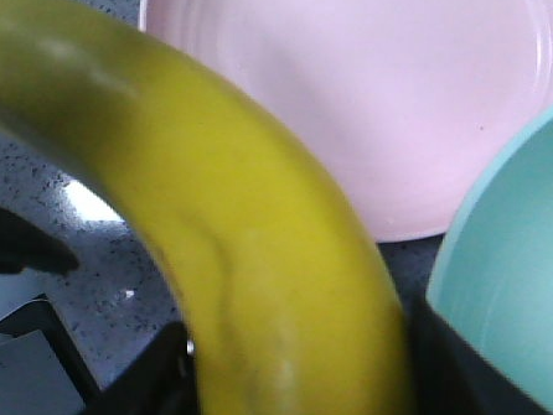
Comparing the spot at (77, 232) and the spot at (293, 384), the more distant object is the spot at (77, 232).
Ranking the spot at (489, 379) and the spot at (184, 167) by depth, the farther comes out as the spot at (184, 167).
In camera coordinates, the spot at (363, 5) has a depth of 29 cm.
